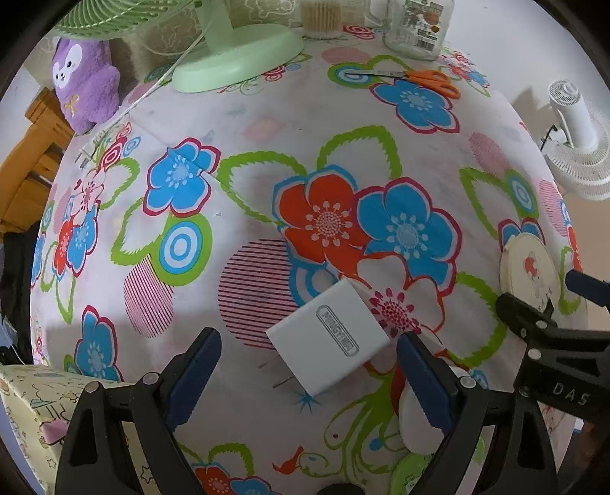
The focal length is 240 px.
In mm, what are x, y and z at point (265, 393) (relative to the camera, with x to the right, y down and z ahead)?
(-24, 73, 119)

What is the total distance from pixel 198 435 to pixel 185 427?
0.45 inches

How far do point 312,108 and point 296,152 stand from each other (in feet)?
0.17

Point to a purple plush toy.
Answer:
(84,82)

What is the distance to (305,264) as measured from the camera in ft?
0.44

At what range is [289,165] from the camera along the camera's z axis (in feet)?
0.49

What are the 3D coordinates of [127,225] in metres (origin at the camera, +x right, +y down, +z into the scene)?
(-0.149, -0.034, 0.151)

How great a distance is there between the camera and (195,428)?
0.11 metres

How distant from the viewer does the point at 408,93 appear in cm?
16.5

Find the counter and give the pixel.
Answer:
(244, 126)

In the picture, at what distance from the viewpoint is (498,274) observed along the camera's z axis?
0.12m

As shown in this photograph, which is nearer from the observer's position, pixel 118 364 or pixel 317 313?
pixel 317 313

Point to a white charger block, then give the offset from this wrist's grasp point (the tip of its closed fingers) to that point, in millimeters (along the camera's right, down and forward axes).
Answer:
[329, 336], offset (10, -3, -29)

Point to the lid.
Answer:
(527, 272)

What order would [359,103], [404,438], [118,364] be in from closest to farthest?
1. [404,438]
2. [118,364]
3. [359,103]

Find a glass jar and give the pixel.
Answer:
(417, 27)

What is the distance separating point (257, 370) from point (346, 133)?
172mm

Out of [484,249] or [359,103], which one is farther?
[359,103]

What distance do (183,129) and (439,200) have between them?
226 millimetres

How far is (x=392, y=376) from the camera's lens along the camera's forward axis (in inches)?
4.60

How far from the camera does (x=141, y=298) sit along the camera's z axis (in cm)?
13.6

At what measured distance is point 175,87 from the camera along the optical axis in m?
0.19
